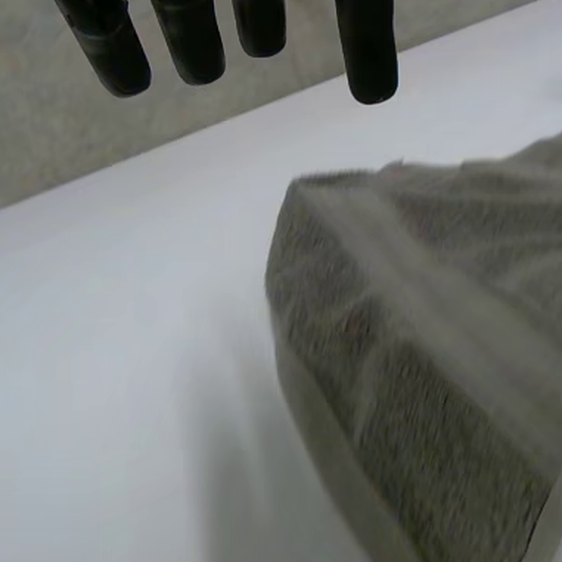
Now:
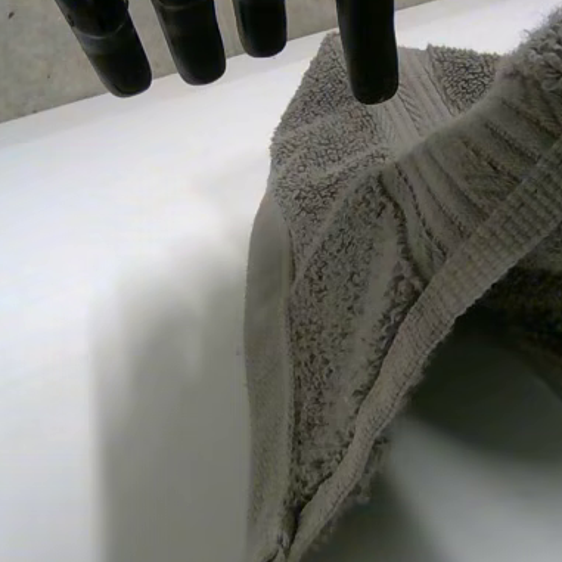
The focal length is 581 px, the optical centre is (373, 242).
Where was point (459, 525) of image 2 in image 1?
out of view
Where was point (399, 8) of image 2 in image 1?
[465, 25]
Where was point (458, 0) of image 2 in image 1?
[523, 15]
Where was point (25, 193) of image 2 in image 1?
[161, 264]
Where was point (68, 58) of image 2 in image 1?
[165, 102]
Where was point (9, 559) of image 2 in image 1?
out of view
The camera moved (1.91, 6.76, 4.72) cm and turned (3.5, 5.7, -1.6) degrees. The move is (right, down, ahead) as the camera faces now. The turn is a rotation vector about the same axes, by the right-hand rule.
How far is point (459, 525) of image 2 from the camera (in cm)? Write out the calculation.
In image 1: out of view, so can't triangulate
Depth ≈ 12.3 cm
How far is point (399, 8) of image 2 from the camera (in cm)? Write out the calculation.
In image 1: (465, 25)
Lens distortion: small
Without the rotation = (465, 25) rotated by (-3.5, -5.7, 1.6) degrees = (411, 68)
Parallax in y = 68 - 8 = 60 px
Pixels from centre = 68 - 242 = -174 px
Depth = (focal length · move down - pixels from centre · move ahead) / parallax = (581 · 6.76 - (-174) · 4.72) / 60 = (3927.56 - (-821.28)) / 60 = 4748.84 / 60 = 79.1 cm
